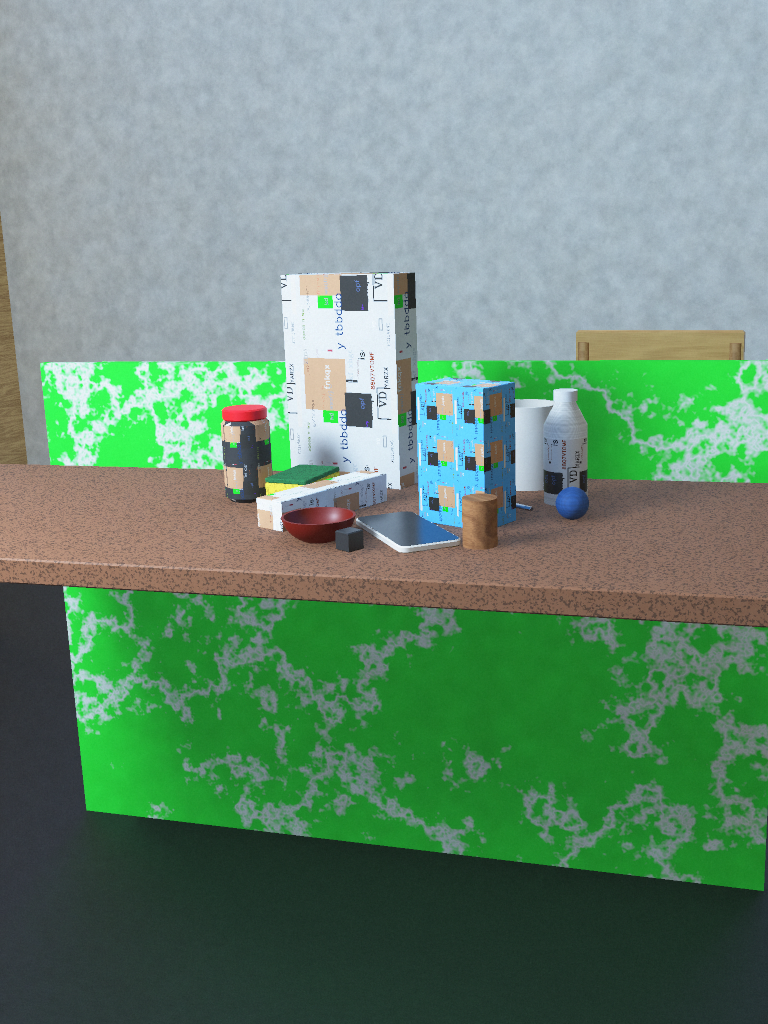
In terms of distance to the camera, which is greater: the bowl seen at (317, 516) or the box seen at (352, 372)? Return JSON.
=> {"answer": "box"}
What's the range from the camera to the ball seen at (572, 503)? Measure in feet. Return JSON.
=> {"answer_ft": 4.6}
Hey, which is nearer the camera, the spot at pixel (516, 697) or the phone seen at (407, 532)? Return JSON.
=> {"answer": "phone seen at (407, 532)"}
